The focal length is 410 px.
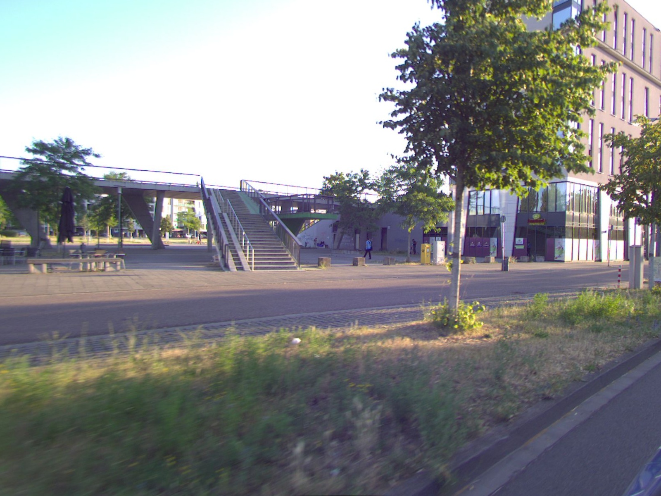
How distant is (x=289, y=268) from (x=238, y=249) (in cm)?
332

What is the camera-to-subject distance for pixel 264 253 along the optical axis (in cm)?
2109

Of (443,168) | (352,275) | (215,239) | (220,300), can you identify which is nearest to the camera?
(443,168)

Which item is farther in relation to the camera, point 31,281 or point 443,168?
point 31,281

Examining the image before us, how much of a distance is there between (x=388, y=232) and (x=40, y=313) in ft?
155

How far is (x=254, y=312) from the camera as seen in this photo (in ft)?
29.9

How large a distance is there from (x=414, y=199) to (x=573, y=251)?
58.7 ft

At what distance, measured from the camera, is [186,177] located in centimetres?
4073

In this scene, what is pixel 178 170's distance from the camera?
132 feet

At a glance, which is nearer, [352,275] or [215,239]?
[352,275]

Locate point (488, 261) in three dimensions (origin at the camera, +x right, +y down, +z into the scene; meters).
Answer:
(11.46, 0.95, 29.39)

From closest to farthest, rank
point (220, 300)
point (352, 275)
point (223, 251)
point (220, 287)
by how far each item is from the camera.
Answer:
point (220, 300)
point (220, 287)
point (352, 275)
point (223, 251)

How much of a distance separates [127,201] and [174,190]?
6.91 m

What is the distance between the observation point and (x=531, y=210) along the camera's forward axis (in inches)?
1473

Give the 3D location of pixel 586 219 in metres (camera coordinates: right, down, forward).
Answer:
(23.08, -2.47, 36.29)

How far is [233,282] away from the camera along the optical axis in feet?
46.4

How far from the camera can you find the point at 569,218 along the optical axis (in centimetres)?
3468

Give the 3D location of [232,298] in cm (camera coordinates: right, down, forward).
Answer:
(-260, 128, 1100)

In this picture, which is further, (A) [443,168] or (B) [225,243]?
(B) [225,243]

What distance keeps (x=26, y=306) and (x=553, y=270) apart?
77.9 feet

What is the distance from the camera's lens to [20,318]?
8.10 meters

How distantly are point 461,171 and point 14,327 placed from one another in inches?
319

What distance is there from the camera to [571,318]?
7.33 meters
